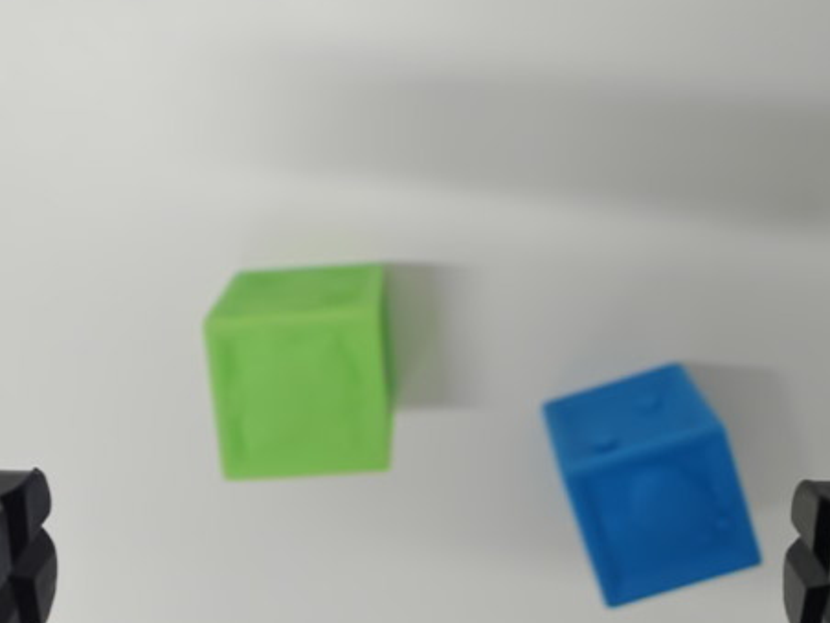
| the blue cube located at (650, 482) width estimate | 54 mm |
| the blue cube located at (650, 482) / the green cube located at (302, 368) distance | 119 mm |
